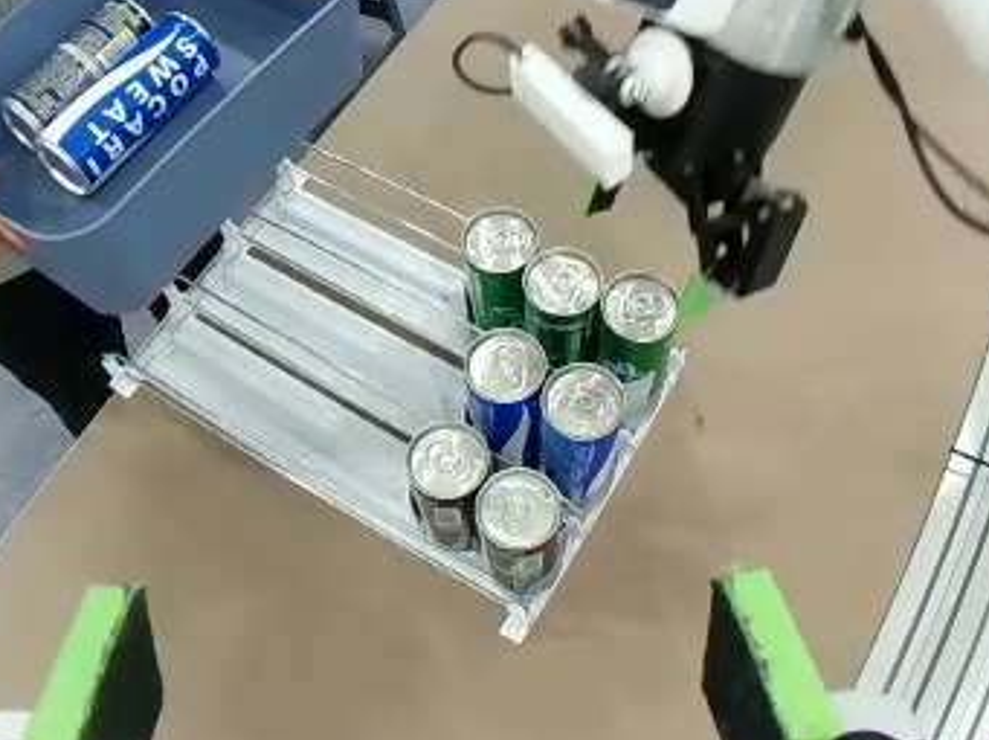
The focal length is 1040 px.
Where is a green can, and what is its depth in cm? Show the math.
Pixel: (561, 280)
Edge pixels: (527, 307), (596, 311)
Apparent size = √((596 - 527)² + (311 - 307)²) = 69 px
Real size ≈ 4.4 cm
Distance = focal length × real size / apparent size = 1040 × 4.4 / 69 = 66.3 cm
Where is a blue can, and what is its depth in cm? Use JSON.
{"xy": [175, 59], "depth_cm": 67.8}
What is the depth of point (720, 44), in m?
0.452
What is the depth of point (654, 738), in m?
0.643
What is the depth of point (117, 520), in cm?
75.1
